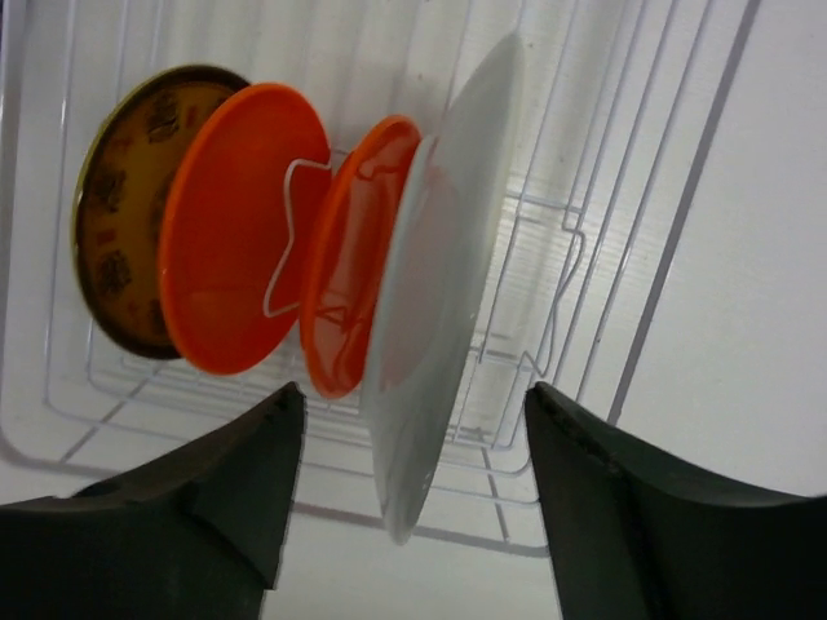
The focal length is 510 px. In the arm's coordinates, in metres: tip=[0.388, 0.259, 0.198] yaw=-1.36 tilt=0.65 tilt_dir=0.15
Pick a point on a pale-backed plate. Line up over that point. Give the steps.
Pale-backed plate: at (433, 297)
Going straight down, the gripper lands at: (409, 384)
Error right in the image ~ 0.008 m
Error up in the image ~ 0.026 m
Image right, in the arm's axes = (cos(yaw), sin(yaw)) = (cos(-1.36), sin(-1.36)) = (0.209, -0.978)
Image up, in the arm's axes = (-sin(yaw), cos(yaw)) = (0.978, 0.209)
Move = error right * image right + error up * image up = 0.008 * (0.209, -0.978) + 0.026 * (0.978, 0.209) = (0.027, -0.002) m
New position = tip + move = (0.388, 0.259) + (0.027, -0.002) = (0.415, 0.257) m
Distance to move = sqrt(0.027**2 + (-0.002)**2) = 0.027 m
Lined up before moving (within 0.02 m)? 0.027 >= 0.02, so no
